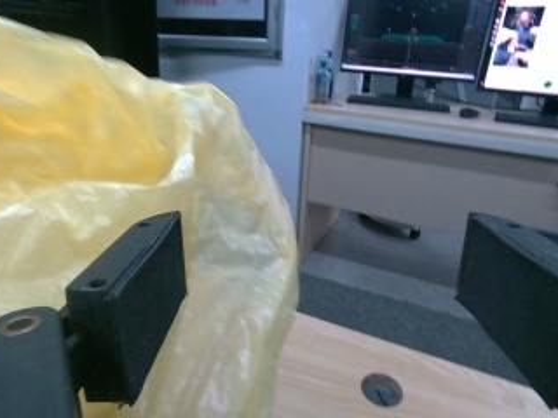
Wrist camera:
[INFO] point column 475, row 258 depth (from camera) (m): 0.1
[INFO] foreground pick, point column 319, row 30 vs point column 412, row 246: point column 319, row 30
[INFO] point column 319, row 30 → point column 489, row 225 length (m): 1.6
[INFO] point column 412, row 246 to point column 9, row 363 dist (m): 2.0
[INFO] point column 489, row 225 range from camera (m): 0.1
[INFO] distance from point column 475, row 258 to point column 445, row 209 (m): 1.5
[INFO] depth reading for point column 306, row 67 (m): 1.4
